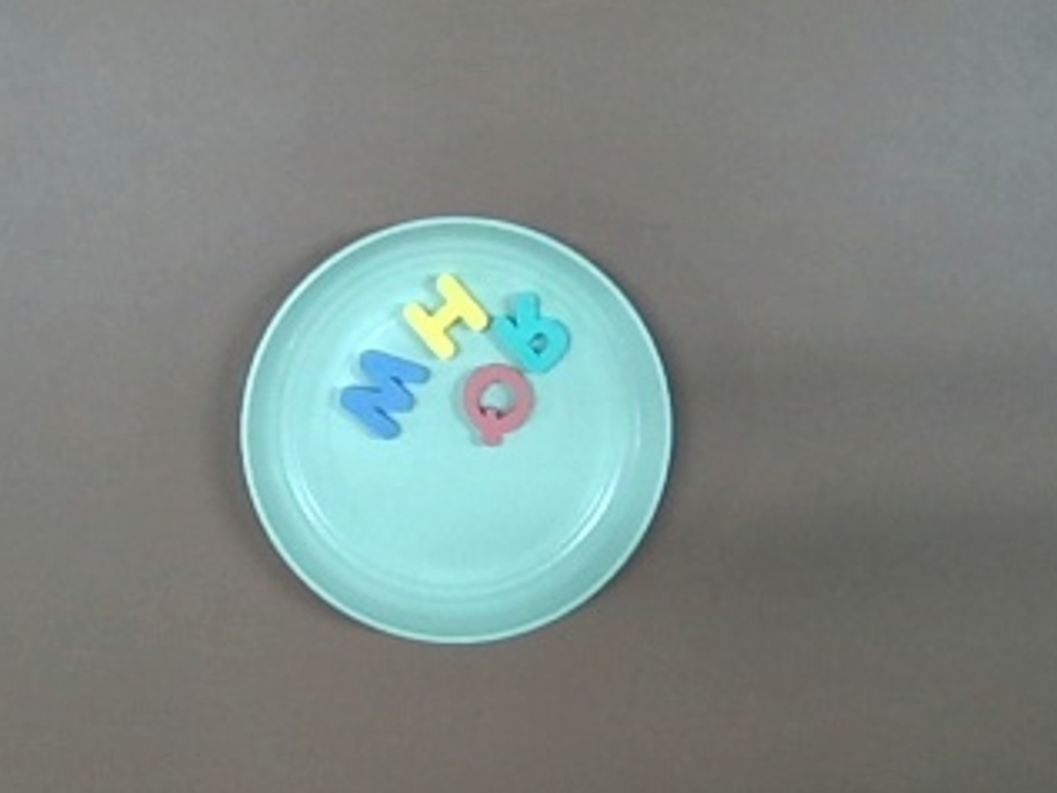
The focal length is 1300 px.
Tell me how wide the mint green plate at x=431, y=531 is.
20.0 centimeters

